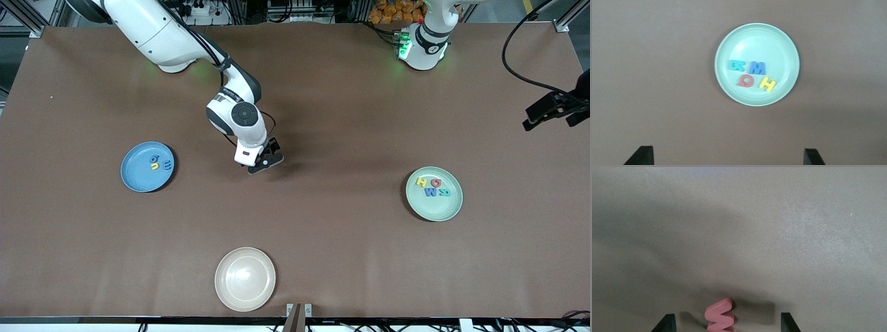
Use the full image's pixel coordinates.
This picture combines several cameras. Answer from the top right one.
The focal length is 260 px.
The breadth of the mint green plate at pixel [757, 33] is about 7.9 inches.
